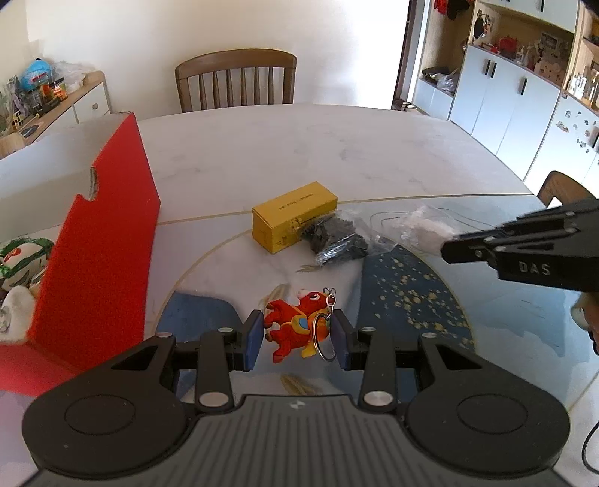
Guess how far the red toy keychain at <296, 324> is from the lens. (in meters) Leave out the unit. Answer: 0.147
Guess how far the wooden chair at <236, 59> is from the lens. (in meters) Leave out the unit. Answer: 0.857
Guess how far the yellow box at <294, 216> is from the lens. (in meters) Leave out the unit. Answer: 0.225
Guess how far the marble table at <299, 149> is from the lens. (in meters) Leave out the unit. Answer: 0.363
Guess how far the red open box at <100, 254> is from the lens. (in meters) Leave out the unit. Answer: 0.135
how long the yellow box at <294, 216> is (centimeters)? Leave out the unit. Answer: 8.2
